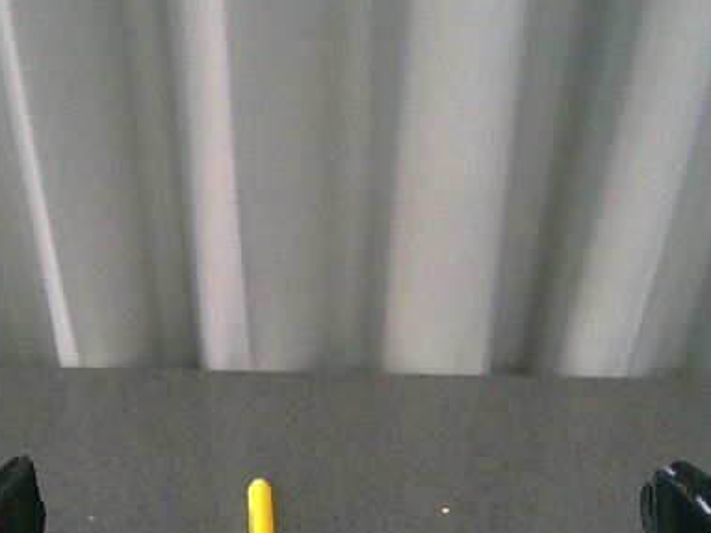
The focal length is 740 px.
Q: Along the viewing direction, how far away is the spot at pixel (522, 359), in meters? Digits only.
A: 0.71
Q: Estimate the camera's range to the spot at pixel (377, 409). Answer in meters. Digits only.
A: 0.60
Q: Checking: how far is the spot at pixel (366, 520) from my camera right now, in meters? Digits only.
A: 0.48
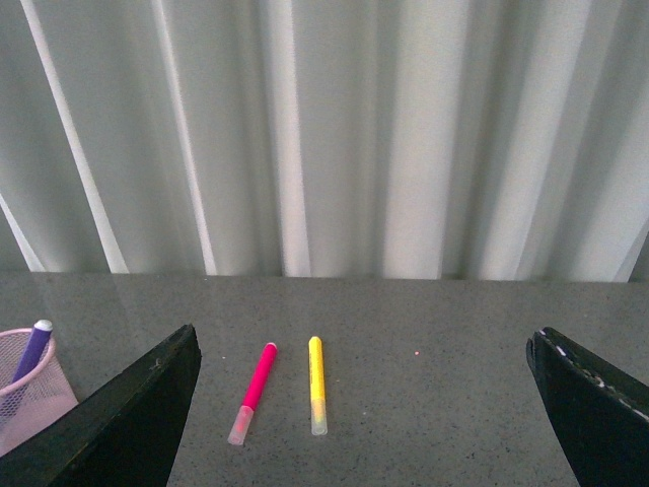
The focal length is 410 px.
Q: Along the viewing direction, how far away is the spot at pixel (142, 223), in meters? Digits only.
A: 0.65
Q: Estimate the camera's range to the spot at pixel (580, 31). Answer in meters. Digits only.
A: 0.45
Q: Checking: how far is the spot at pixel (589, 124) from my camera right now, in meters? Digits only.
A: 0.56
